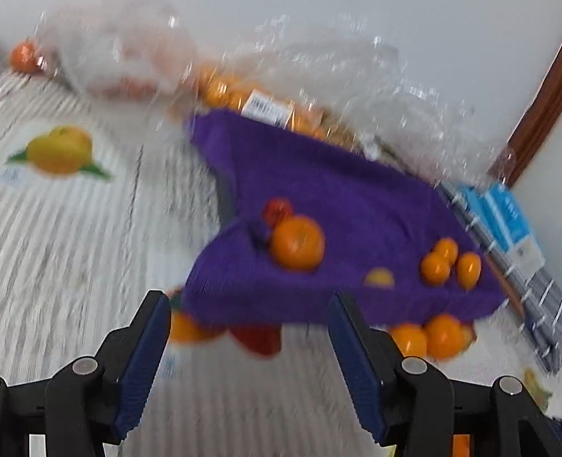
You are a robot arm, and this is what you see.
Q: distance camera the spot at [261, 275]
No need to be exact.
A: ~8in
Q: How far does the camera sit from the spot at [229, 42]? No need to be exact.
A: ~16in
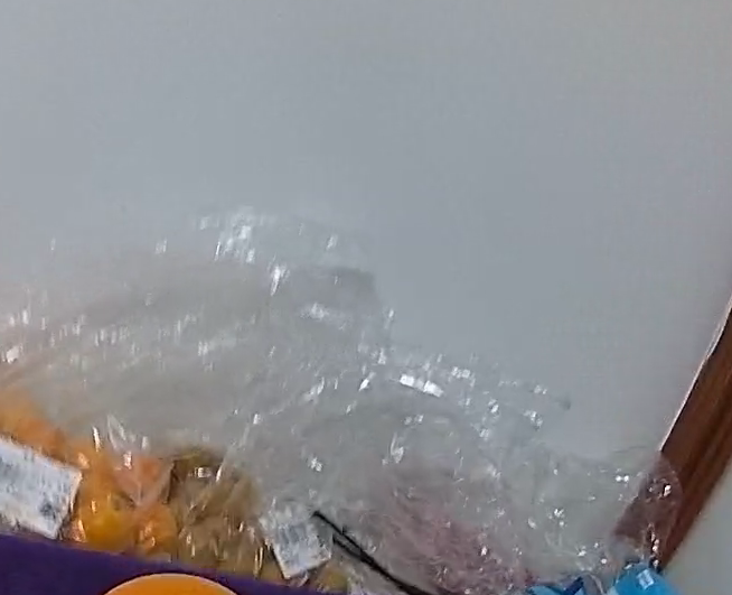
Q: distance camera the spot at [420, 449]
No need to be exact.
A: ~19in
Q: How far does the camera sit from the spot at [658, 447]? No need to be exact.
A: ~28in
